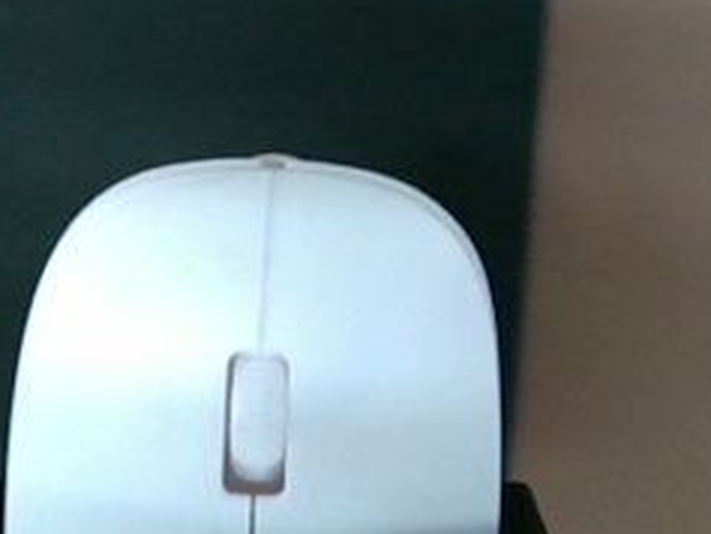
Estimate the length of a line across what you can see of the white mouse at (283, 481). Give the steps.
Real span ≈ 5.5 cm
Opposite edges: (7, 481), (499, 481)
Span in the image = 499 - 7 = 492 px
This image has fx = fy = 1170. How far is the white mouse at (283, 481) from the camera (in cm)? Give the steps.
Depth = focal length × real span / span in the image = 1170 × 5.5 / 492 = 13.1 cm
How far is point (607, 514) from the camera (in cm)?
27.6
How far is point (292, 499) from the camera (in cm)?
12.6
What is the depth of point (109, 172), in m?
0.267
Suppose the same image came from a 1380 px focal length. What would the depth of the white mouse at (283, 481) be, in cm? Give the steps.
Depth = focal length × real span / span in the image = 1380 × 5.5 / 492 = 15.4 cm
